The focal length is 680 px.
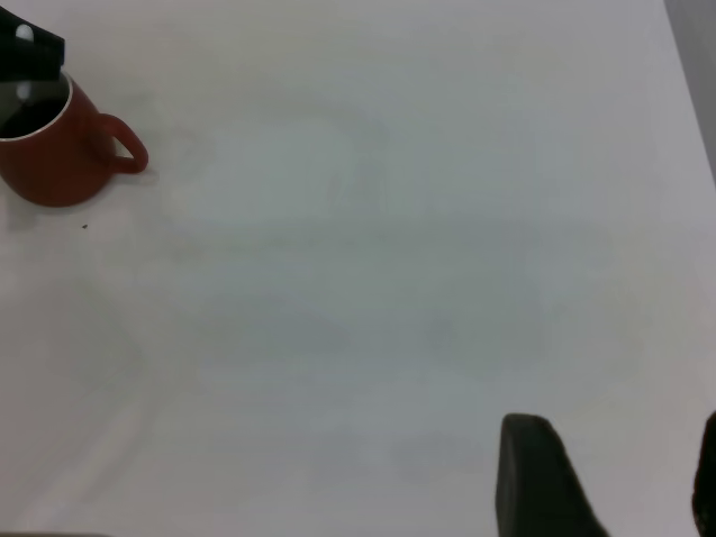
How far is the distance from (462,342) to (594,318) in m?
0.100

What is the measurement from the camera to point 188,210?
57.1 centimetres

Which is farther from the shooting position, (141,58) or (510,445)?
(141,58)

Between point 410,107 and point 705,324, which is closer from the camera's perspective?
point 705,324

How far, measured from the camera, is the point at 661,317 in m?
0.512

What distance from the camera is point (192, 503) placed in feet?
1.485

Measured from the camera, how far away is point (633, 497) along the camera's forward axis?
0.448 m

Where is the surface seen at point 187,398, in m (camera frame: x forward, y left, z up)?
(0.489, 0.122, -0.093)

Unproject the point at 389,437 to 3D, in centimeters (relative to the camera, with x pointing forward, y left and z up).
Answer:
(47.1, -2.2, -11.7)

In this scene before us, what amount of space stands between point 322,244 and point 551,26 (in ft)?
1.066

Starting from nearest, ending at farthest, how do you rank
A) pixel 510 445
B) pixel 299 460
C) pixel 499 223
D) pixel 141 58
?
pixel 510 445, pixel 299 460, pixel 499 223, pixel 141 58

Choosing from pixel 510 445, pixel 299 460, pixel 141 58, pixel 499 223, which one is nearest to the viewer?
pixel 510 445

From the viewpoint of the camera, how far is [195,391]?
0.492 m

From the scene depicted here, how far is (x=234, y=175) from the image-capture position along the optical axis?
588 millimetres

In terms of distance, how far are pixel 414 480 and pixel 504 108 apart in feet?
1.118

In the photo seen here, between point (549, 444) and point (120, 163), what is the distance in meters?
0.534

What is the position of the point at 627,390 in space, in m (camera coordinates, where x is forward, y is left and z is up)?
(0.484, -0.189, -0.086)

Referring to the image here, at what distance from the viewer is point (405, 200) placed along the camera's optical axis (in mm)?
571

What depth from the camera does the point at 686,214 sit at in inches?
21.91

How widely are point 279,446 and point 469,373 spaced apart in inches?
5.67

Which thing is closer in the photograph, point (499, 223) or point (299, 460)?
point (299, 460)

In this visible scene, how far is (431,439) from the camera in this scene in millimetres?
470

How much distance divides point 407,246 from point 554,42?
26.9 centimetres
